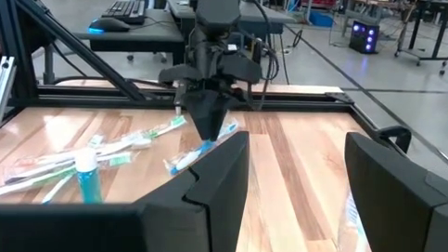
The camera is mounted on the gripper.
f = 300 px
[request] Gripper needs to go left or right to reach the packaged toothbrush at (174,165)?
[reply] left
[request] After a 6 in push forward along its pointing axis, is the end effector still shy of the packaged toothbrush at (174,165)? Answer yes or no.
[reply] yes
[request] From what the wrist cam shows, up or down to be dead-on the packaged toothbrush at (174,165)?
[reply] down
